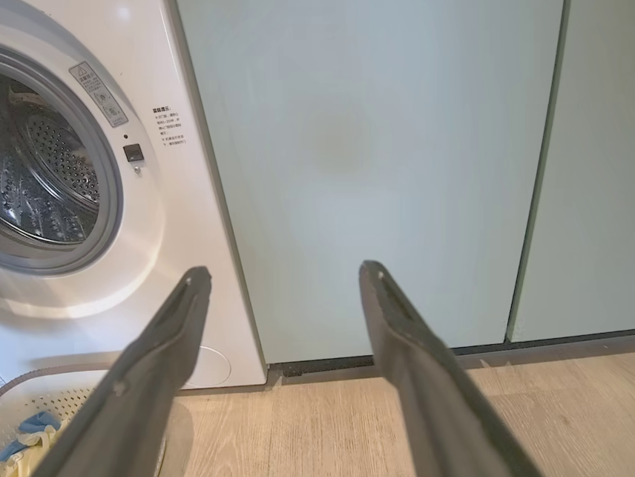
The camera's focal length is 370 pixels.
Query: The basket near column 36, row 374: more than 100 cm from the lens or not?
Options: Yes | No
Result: No
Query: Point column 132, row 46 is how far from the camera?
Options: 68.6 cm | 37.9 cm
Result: 37.9 cm
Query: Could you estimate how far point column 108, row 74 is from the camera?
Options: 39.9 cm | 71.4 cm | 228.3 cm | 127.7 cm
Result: 39.9 cm
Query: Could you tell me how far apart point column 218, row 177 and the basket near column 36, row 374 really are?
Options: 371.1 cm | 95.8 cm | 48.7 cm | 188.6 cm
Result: 48.7 cm
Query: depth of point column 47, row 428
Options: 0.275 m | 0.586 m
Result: 0.586 m
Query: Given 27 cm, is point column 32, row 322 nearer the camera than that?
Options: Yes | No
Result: No
